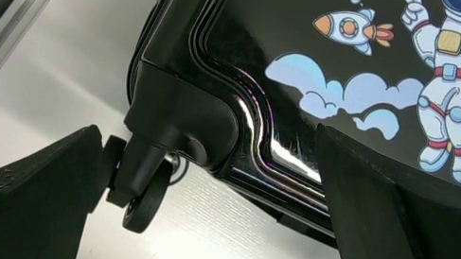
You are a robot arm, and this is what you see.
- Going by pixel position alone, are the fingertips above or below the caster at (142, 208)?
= above
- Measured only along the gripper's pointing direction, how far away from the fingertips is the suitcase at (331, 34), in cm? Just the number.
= 9.3
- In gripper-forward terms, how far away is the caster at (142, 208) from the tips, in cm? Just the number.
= 1.3
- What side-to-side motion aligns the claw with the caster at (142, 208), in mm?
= 46 to the left
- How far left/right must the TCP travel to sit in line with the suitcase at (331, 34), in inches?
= 3.0 to the right
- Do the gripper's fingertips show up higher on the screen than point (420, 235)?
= yes
